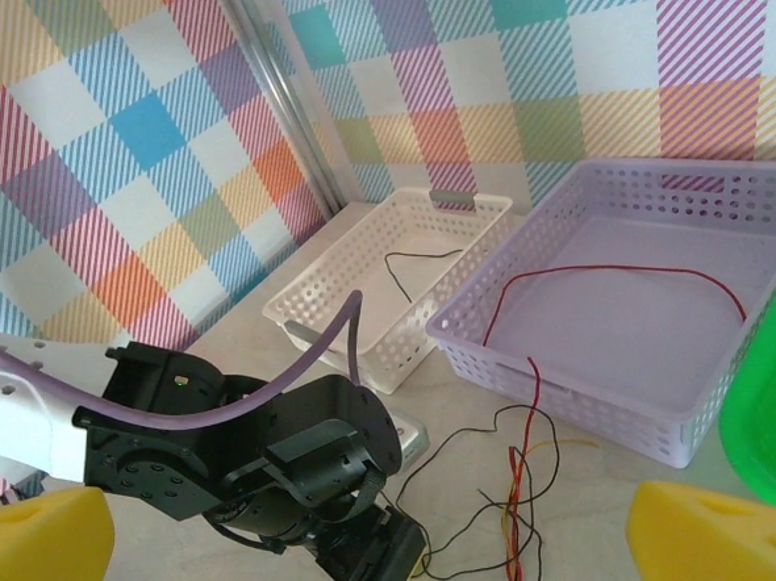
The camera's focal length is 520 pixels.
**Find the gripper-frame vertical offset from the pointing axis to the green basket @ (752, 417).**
Move the gripper 13.2 centimetres down.

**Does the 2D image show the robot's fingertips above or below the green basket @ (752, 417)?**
The robot's fingertips appear below the green basket @ (752, 417) in the 2D image.

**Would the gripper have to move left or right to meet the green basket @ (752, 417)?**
I'm going with right.

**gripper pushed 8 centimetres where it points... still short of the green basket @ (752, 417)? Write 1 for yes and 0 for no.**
1

